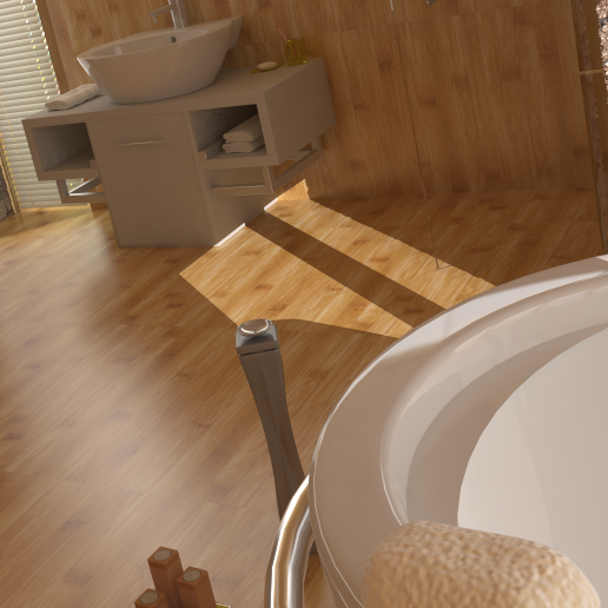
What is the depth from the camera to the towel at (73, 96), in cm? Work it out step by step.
Opposite edges: (46, 109), (99, 87)
Physical size across the view ≈ 24.1 cm
Size in the image = √((99 − 46)² + (109 − 87)²) = 57 px
Focal length ≈ 1040 px
Distance from the camera = focal length × physical size / size in the image = 1040 × 24.1 / 57 = 439.7 cm
